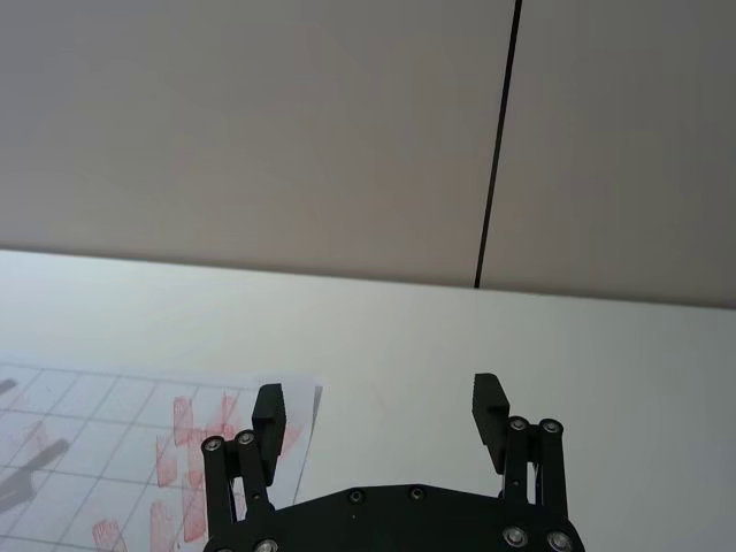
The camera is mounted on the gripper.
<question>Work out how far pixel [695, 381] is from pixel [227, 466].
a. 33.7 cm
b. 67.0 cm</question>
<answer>a</answer>
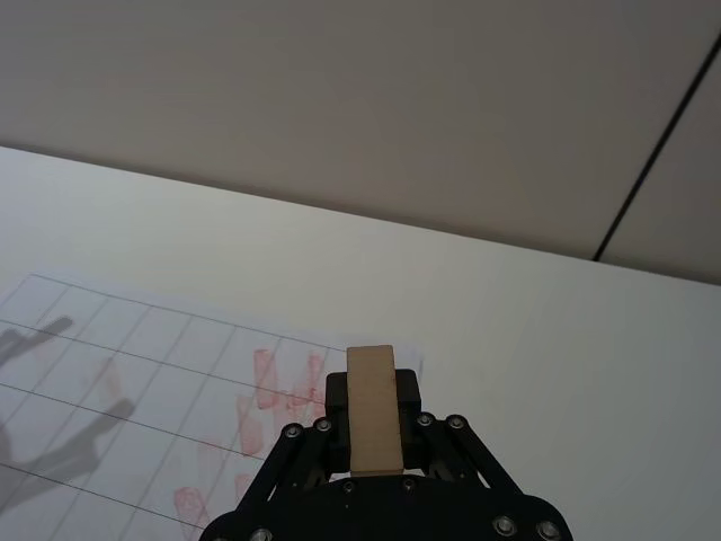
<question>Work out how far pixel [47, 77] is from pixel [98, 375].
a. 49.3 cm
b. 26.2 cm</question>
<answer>b</answer>
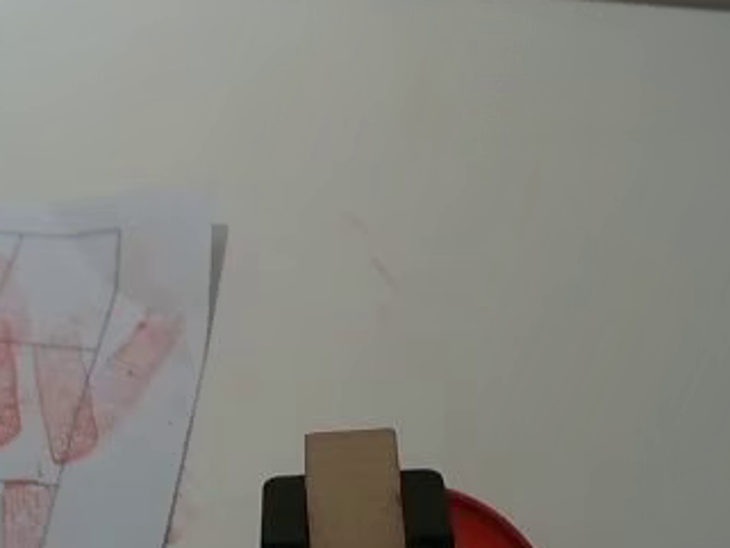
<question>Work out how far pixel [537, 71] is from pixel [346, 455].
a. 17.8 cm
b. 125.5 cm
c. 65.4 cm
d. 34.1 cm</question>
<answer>a</answer>
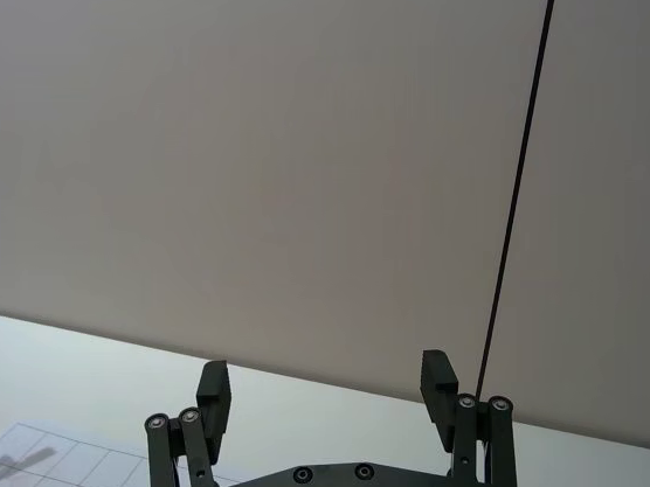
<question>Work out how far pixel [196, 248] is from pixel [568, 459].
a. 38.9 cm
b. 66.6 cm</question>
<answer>a</answer>
